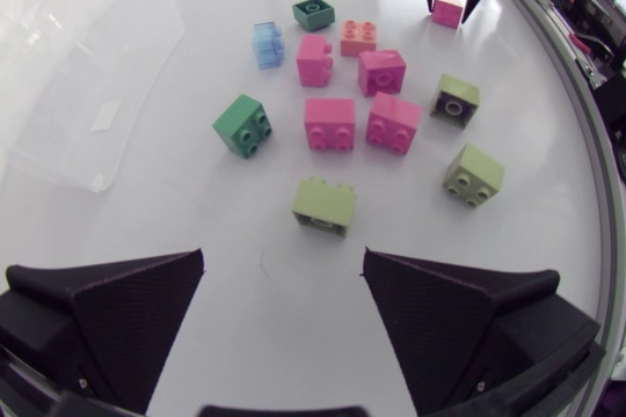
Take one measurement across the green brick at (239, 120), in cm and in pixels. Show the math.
Real span: about 3.4 cm
Edges: (227, 108), (261, 142)
Span in the image = sqrt((261 - 227)^2 + (142 - 108)^2) = 48 px
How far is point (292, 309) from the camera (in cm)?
14.6
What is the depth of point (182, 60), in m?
0.253
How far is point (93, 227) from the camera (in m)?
0.196
